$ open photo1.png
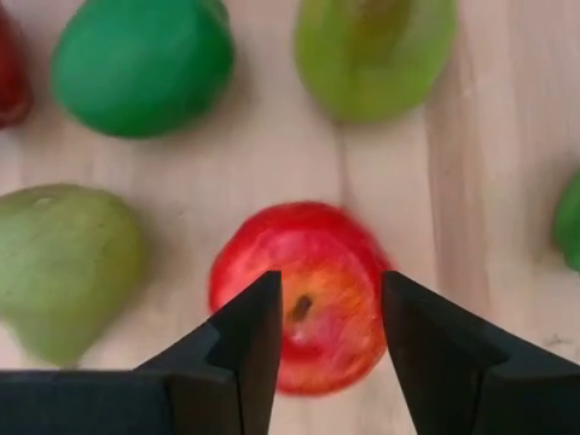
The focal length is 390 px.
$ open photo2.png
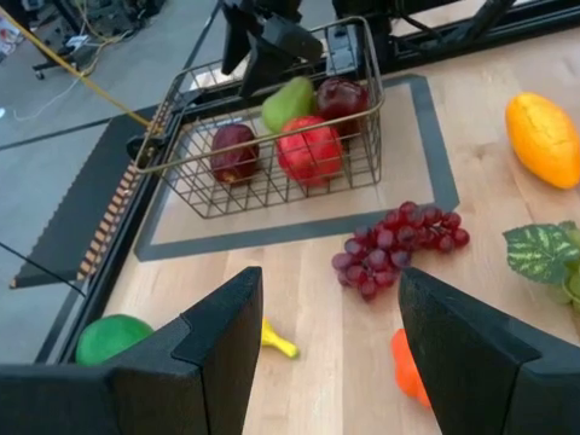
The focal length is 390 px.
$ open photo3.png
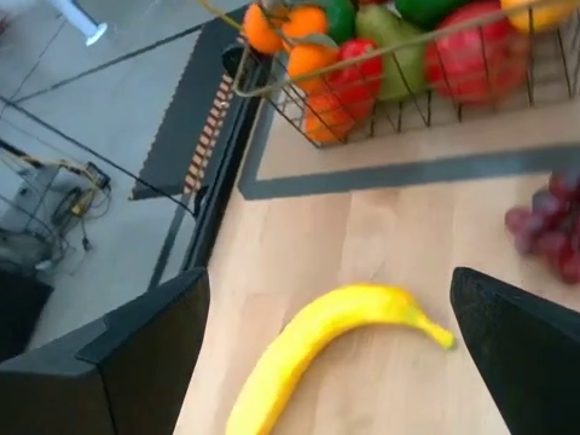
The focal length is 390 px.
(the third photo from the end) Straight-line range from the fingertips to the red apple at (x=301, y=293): 3 cm.
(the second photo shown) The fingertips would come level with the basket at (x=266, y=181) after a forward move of 43 cm.
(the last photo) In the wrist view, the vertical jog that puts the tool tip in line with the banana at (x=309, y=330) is 12 cm down.
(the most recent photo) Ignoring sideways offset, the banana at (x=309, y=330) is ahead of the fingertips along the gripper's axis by 16 cm.
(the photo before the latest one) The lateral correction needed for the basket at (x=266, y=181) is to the left.
